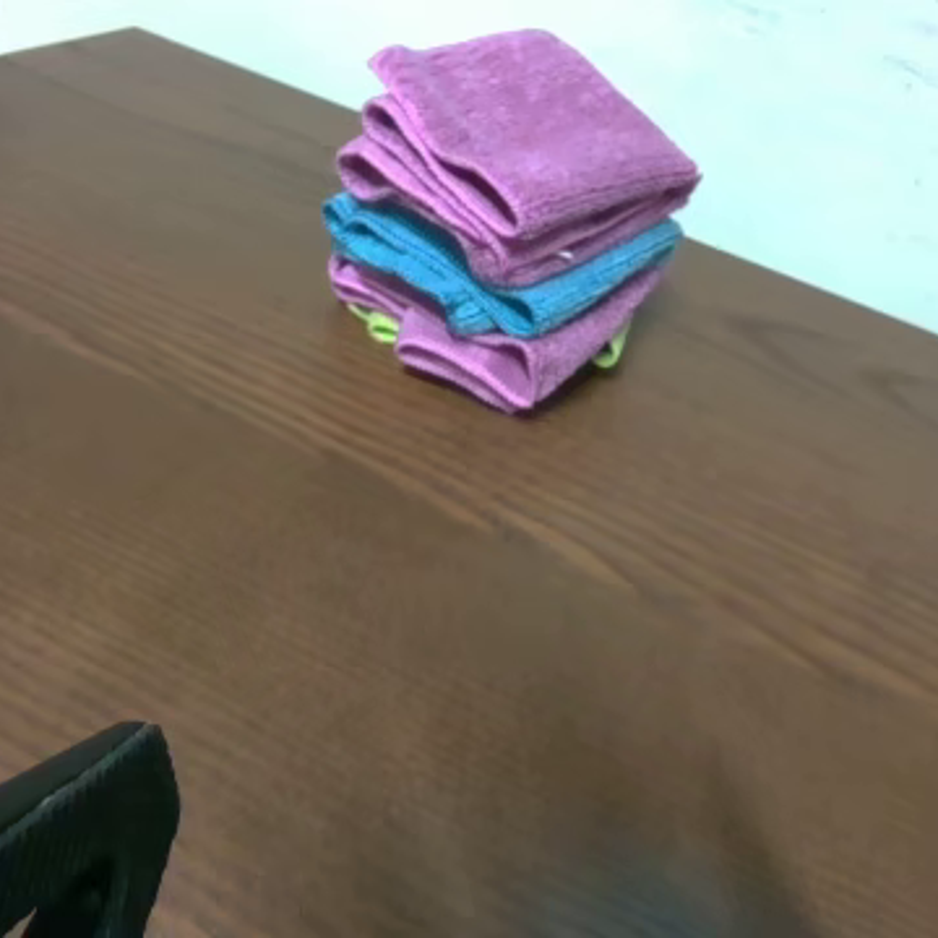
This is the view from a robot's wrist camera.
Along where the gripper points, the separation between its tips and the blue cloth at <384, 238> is 11.8 in.
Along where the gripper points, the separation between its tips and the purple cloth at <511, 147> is 12.0 in.
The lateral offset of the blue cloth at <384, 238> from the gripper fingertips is 2.9 in to the left.
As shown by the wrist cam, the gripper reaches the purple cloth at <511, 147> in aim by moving up.
